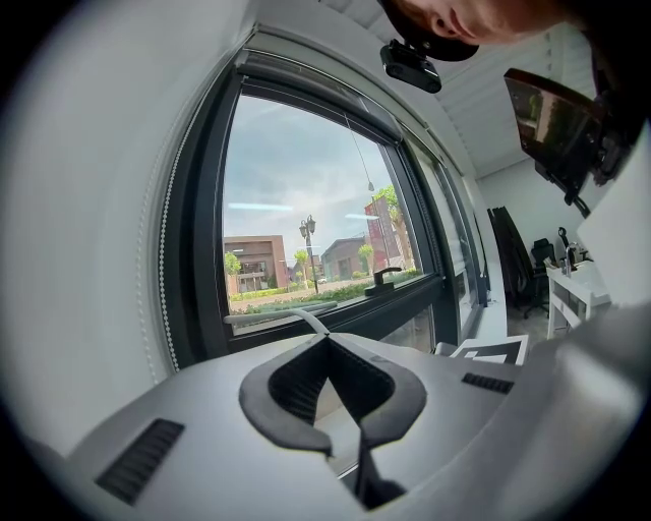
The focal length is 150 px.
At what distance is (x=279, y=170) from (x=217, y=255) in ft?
1.00

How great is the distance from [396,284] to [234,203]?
0.54m

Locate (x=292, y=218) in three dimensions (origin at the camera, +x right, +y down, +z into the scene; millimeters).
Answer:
(-87, -107, 390)

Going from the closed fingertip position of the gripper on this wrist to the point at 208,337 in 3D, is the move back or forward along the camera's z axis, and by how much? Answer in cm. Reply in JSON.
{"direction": "forward", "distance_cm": 5.4}

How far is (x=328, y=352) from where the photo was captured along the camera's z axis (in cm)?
9.6

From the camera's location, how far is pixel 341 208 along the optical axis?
0.48m

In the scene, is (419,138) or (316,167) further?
(419,138)

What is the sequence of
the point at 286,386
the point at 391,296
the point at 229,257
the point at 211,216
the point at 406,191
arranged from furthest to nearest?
1. the point at 406,191
2. the point at 391,296
3. the point at 229,257
4. the point at 211,216
5. the point at 286,386

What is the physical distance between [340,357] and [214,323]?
184 mm

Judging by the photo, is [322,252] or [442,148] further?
[442,148]

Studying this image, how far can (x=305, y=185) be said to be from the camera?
1.400ft

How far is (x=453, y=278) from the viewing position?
23.39 inches

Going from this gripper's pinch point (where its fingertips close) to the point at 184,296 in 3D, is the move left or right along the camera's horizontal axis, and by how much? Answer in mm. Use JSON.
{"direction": "left", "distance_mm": 185}

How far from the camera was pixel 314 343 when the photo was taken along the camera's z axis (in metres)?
0.09

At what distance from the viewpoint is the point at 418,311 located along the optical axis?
468 millimetres

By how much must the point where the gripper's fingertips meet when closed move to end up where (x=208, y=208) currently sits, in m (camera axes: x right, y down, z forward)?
(-0.188, -0.132, 0.086)

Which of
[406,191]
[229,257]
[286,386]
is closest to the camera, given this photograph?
[286,386]

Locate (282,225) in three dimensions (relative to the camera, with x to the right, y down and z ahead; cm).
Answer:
(-10.8, -8.5, 37.2)

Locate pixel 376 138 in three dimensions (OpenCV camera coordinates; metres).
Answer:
(0.260, -0.612, 0.642)

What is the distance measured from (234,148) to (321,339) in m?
0.49

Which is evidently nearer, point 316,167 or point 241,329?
point 241,329

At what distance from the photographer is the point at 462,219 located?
165.7 cm

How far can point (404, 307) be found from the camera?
1.347 feet

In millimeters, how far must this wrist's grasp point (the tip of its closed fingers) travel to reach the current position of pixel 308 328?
176

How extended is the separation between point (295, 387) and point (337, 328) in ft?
0.73

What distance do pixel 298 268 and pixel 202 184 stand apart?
264 millimetres

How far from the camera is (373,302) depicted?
364mm
